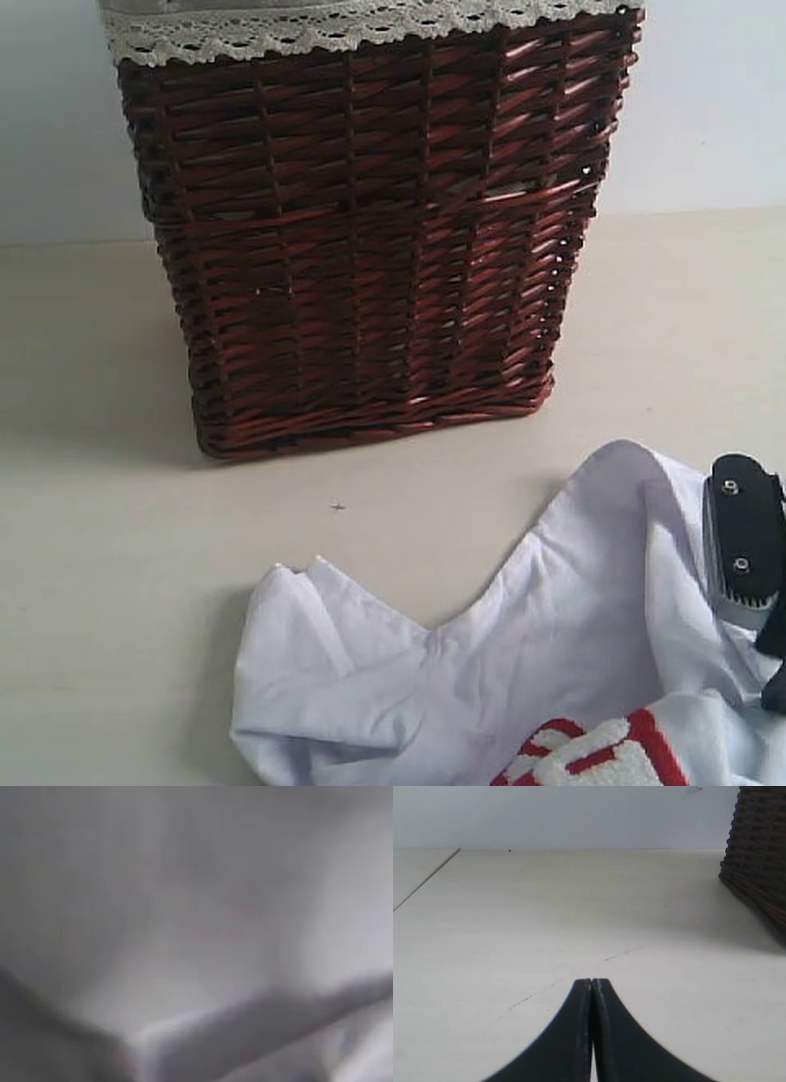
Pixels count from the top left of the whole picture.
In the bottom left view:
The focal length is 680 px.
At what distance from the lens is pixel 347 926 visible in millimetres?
109

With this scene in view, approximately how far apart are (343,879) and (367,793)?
0.014m

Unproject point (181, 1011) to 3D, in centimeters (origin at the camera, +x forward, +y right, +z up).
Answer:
(11.3, -0.3, -1.3)

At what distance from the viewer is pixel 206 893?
108mm

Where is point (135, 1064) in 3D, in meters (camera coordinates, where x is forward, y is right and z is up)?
(0.115, -0.010, -0.022)

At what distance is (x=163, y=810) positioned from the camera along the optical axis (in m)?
0.106

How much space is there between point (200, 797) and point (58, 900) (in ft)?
0.090

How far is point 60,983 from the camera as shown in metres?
0.110

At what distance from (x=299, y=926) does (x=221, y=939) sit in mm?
13

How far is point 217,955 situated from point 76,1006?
24 mm

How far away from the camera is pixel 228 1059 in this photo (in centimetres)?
11.6

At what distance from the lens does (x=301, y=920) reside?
4.27 inches

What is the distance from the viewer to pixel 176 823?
4.19 inches

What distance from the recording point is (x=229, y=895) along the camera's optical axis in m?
0.108
